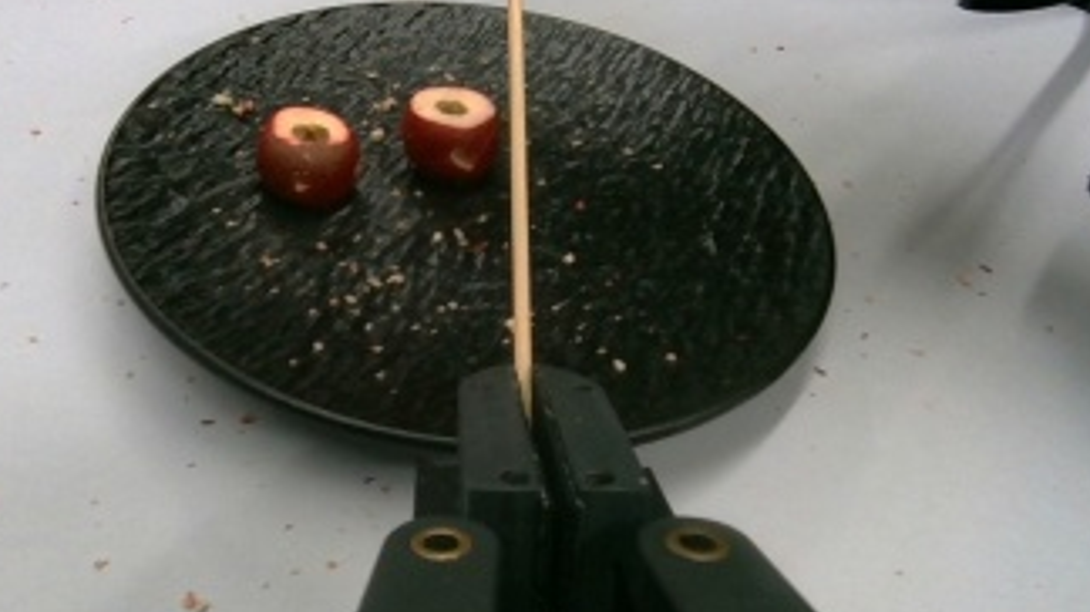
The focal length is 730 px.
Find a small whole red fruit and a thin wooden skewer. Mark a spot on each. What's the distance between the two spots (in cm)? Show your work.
Small whole red fruit: pixel (311, 153), depth: about 20.3 cm
Thin wooden skewer: pixel (523, 385), depth: about 10.7 cm
Difference across the image: about 8.1 cm
Depth difference = 20.3 - 10.7 = 9.6 cm
Distance = sqrt(difference across the image^2 + depth difference^2) = sqrt(8.1^2 + 9.6^2) = 12.6 cm
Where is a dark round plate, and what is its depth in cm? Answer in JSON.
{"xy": [341, 307], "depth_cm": 18.6}
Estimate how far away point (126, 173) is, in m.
0.20
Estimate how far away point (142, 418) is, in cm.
17.3
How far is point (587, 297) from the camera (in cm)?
20.0
